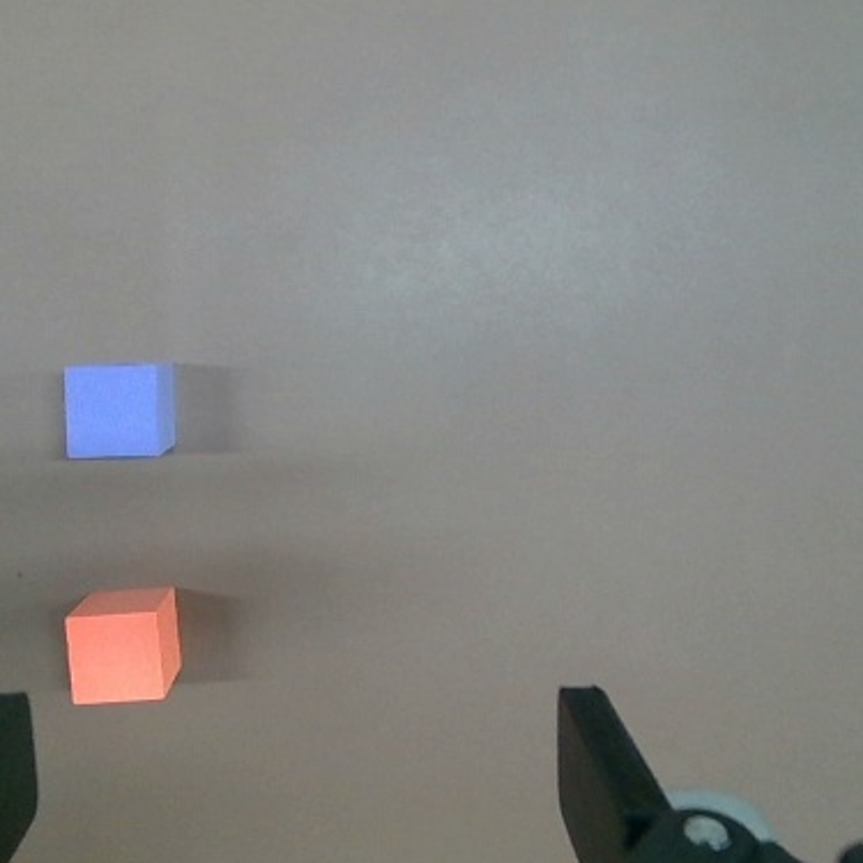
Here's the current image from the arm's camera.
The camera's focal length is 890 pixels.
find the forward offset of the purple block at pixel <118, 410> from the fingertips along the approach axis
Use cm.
Around 42 cm to go.
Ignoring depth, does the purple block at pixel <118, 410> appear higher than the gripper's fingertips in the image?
Yes.
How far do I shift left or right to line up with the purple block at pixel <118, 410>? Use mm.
Roughly 140 mm left for the purple block at pixel <118, 410>.
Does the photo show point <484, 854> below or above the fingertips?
In the photo, point <484, 854> is below the fingertips.
